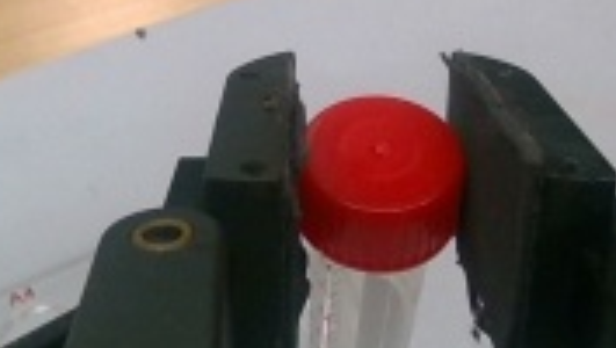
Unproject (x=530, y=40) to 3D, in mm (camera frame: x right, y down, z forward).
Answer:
(98, -59, 330)

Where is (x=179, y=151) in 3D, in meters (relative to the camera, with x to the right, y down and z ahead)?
(-0.048, -0.009, 0.284)

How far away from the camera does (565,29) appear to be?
33.5cm

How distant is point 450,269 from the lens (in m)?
0.259

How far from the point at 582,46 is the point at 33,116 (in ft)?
0.765

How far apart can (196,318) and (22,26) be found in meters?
0.330

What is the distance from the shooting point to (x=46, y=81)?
304 millimetres

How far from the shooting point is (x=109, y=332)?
6.0 centimetres

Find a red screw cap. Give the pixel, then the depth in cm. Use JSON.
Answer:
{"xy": [377, 214], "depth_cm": 8.4}

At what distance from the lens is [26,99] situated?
0.298m

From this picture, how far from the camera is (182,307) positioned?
63 mm

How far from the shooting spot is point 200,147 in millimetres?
286

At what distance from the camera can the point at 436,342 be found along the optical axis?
0.243 meters
